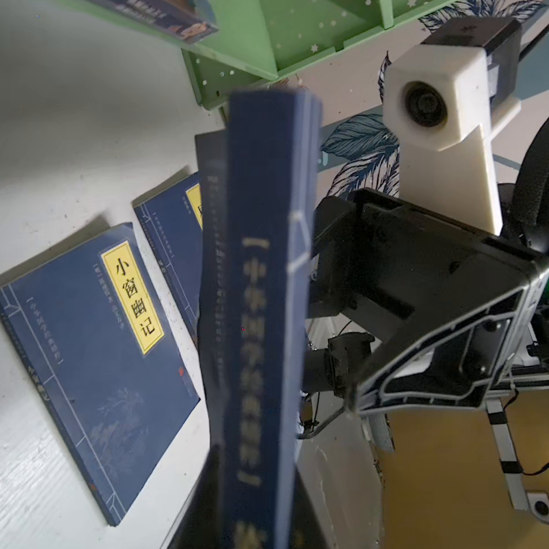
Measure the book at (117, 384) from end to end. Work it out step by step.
Actual span ~ 18.2 cm
Opposite edges: (57, 255), (155, 464)
Span in the image = sqrt((155 - 57)**2 + (464 - 255)**2) = 231 px
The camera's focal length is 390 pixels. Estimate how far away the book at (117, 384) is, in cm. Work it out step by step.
Distance = focal length * actual span / span in the image = 390 * 18.2 / 231 = 30.7 cm
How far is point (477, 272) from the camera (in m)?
0.156
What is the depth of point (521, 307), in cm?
15.6
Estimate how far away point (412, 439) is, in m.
0.970
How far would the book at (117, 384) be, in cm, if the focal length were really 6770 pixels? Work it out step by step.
Distance = focal length * actual span / span in the image = 6770 * 18.2 / 231 = 533.4 cm
